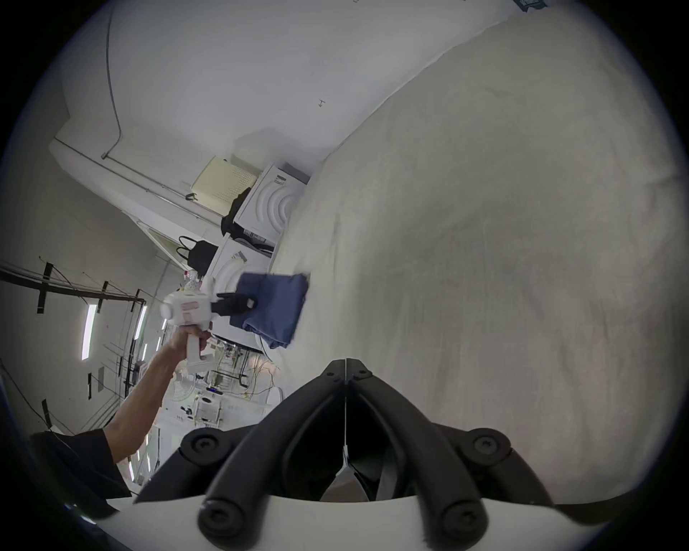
Prompt: Give the depth of point (x=266, y=109) relative to the camera. Answer in a sentence.
Response: Point (x=266, y=109) lies at roughly 994 mm from the camera.

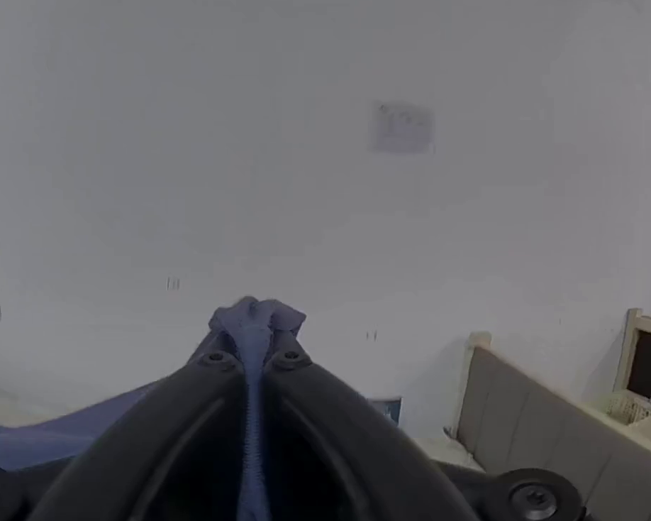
Prompt: Give the depth of point (x=525, y=23) relative to the camera. Answer in a sentence.
Response: Point (x=525, y=23) lies at roughly 1249 mm from the camera.

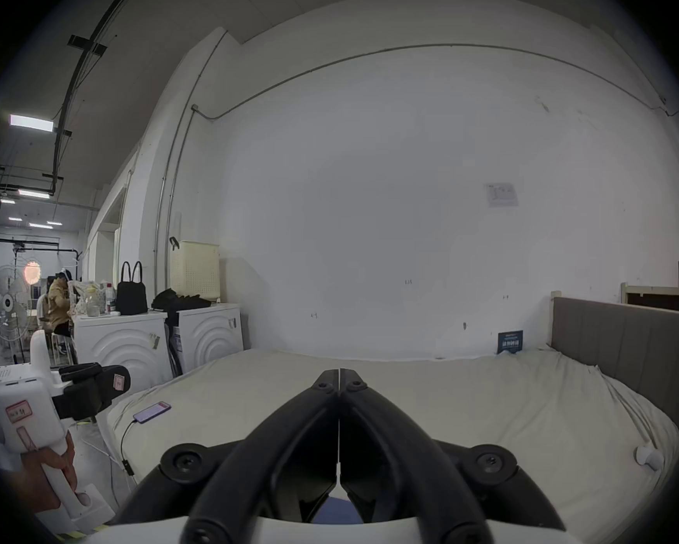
Prompt: Give the depth of point (x=429, y=237) relative to the camera. Answer in a sentence.
Response: Point (x=429, y=237) lies at roughly 1271 mm from the camera.

